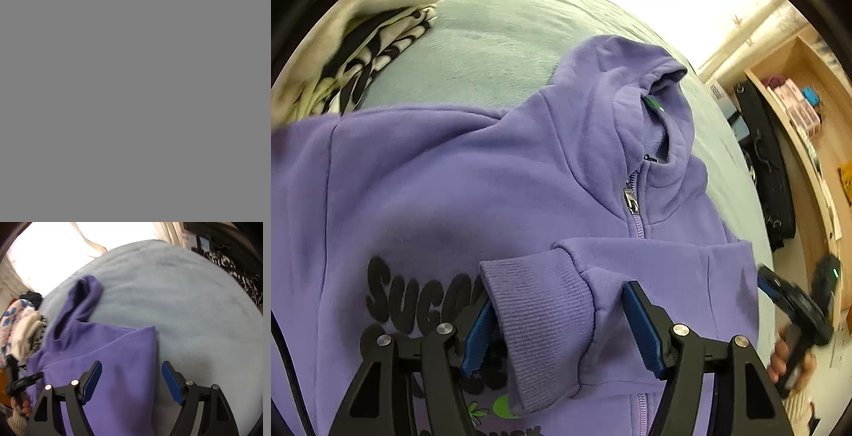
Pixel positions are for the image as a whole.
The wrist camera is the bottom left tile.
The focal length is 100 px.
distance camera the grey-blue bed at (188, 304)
175mm

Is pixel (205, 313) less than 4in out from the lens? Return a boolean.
false

